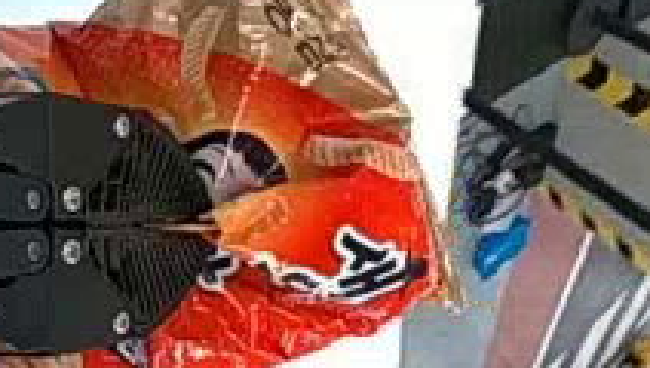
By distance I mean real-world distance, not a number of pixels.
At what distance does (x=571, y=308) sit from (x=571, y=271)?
4.134 feet

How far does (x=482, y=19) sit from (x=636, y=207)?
2.387 ft

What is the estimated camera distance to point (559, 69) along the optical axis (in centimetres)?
243.4

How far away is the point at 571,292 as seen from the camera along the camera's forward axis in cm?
466.0

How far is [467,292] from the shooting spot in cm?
316.2

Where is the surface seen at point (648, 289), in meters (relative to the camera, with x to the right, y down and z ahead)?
(3.650, 1.188, 7.056)

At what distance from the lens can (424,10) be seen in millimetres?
529

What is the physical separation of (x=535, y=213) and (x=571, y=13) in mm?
1136

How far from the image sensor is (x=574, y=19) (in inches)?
88.38

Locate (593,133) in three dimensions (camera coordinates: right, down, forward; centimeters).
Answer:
(103.6, -19.8, 247.2)

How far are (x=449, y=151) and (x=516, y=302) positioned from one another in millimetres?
3332

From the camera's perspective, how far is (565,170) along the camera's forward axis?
5.433 ft

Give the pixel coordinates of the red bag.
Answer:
[283, 305]

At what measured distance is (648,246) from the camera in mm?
2511

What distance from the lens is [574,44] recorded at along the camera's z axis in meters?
2.34
